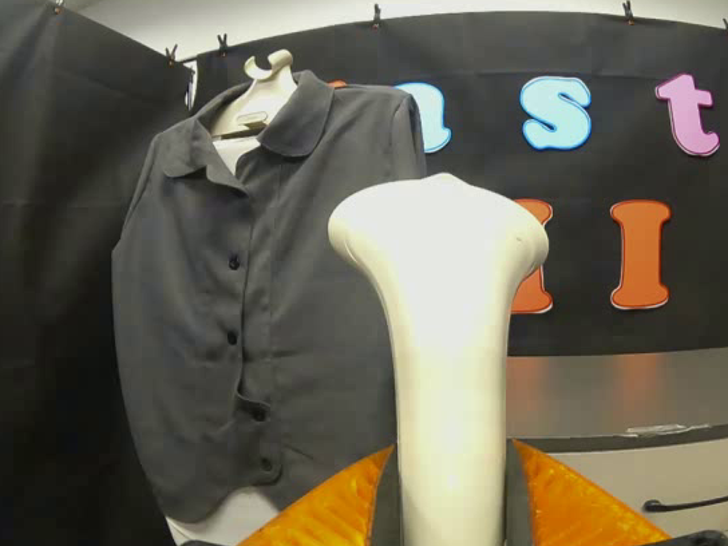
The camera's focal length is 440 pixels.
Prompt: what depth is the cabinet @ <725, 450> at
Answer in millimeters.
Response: Around 277 millimeters.

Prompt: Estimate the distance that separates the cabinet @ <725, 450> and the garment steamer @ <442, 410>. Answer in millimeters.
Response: Around 378 millimeters.

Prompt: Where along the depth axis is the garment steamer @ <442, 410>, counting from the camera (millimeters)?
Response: Around 122 millimeters.

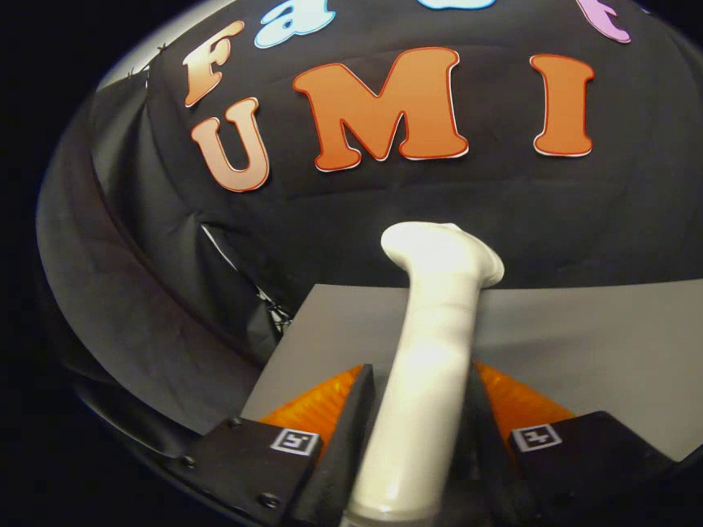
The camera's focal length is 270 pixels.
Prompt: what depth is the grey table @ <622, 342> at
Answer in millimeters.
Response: Around 114 millimeters.

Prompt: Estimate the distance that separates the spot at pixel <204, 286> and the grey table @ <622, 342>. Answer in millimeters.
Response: Around 898 millimeters.

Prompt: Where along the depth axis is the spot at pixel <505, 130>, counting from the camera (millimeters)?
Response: Around 466 millimeters.

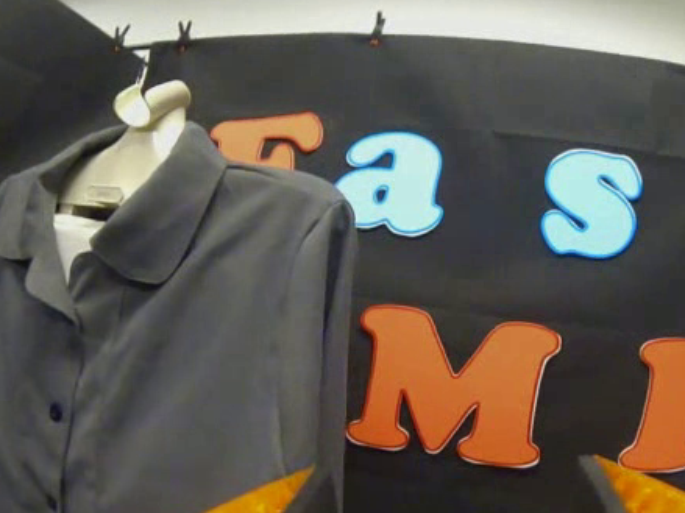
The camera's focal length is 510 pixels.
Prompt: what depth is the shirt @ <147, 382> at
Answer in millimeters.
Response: Around 346 millimeters.

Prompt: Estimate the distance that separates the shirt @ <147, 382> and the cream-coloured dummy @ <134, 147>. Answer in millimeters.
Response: Around 245 millimeters.

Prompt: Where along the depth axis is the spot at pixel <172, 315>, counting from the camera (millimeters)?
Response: Around 357 millimeters.

